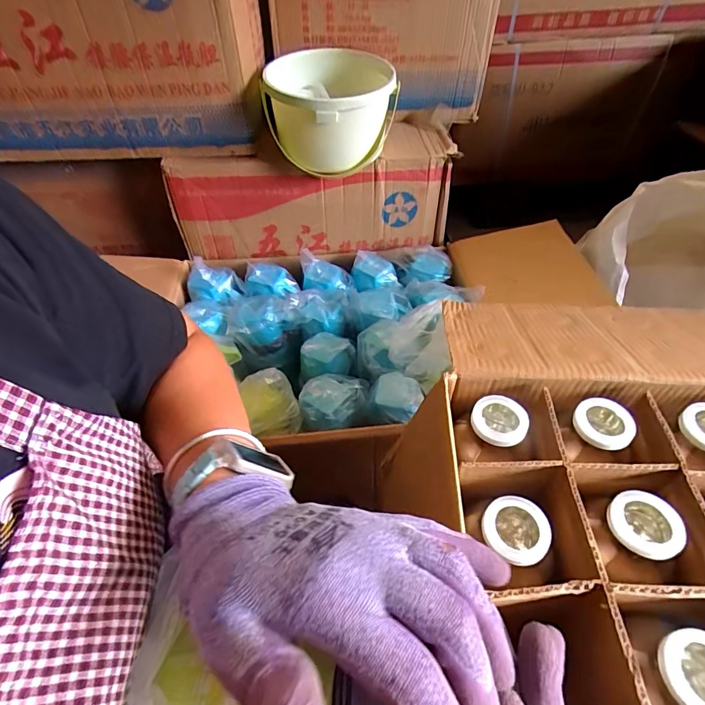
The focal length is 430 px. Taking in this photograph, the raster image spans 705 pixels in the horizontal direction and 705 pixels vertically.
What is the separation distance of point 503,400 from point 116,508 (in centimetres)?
35.6

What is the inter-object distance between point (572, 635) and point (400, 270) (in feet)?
2.247

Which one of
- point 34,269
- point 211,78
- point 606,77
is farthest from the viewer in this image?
point 606,77

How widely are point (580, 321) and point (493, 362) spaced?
172mm

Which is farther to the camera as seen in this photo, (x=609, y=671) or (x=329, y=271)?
(x=329, y=271)

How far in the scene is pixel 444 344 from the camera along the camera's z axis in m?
0.685

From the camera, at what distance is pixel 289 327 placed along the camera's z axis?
796 millimetres

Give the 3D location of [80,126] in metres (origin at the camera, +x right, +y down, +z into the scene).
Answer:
(-0.478, -0.397, 0.758)

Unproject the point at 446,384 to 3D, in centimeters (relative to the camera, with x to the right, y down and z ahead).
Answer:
(9.9, 3.4, 45.6)

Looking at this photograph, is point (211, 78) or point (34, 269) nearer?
point (34, 269)

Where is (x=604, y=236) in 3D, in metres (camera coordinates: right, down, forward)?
(0.481, -0.222, 0.824)

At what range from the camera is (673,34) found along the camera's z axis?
3.652ft

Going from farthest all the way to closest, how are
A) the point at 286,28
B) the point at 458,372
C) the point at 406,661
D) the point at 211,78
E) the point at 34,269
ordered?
the point at 286,28 → the point at 211,78 → the point at 458,372 → the point at 34,269 → the point at 406,661

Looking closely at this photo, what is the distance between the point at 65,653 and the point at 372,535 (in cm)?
14.6

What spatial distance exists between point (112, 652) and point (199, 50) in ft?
2.591

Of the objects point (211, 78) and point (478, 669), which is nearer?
point (478, 669)

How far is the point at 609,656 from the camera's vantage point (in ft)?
1.011

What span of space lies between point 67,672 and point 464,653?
0.171 metres

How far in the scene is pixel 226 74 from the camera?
0.709 metres

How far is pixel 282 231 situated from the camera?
0.882 meters

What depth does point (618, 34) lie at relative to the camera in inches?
41.52

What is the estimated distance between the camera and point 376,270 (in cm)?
87.1

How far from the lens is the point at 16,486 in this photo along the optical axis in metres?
0.193
